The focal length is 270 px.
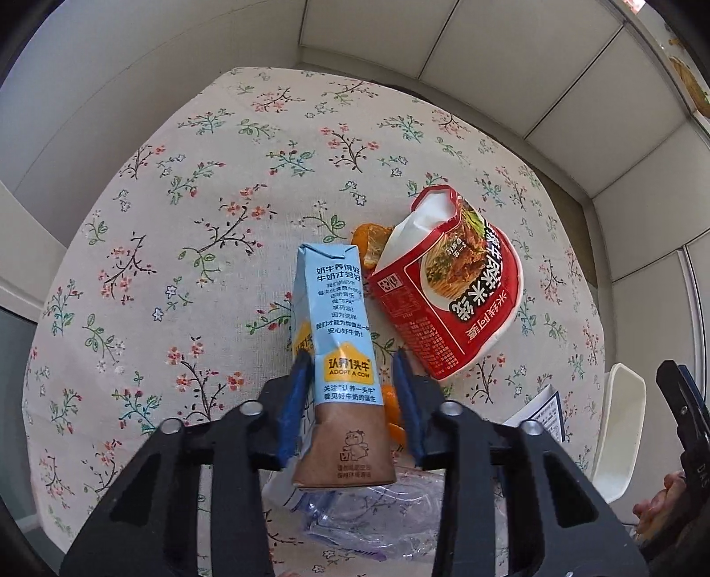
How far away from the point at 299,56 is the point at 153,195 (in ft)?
2.791

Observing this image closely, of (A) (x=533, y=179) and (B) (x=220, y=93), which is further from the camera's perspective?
(A) (x=533, y=179)

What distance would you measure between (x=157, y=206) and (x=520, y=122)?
960 mm

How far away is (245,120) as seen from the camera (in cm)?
21.4

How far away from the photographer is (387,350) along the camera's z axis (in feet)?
0.604

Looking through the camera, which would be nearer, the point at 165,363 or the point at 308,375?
the point at 308,375

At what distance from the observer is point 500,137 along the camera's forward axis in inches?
29.53

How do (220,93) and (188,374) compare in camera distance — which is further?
(220,93)

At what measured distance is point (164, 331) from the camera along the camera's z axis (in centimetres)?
14.9

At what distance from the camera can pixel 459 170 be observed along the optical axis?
24.6cm

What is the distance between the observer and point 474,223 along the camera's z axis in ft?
0.569

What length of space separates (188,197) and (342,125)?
15.2 cm

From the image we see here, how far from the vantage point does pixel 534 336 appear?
0.719 ft

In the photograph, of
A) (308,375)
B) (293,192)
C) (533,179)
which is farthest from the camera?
(533,179)

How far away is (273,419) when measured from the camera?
0.238 ft

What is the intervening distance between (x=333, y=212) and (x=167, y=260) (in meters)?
0.129

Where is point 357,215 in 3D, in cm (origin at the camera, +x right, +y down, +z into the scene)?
(0.2, -5.5, 20.4)

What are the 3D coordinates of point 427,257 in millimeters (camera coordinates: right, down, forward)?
(40, -17, 146)

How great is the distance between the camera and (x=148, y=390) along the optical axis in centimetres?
13.2

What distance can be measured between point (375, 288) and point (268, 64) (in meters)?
0.754

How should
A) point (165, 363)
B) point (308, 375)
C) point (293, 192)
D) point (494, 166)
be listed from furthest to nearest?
point (494, 166) → point (293, 192) → point (165, 363) → point (308, 375)

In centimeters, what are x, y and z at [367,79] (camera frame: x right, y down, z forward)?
(3.9, -68.3, 71.1)

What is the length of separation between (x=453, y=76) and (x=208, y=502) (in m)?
0.984
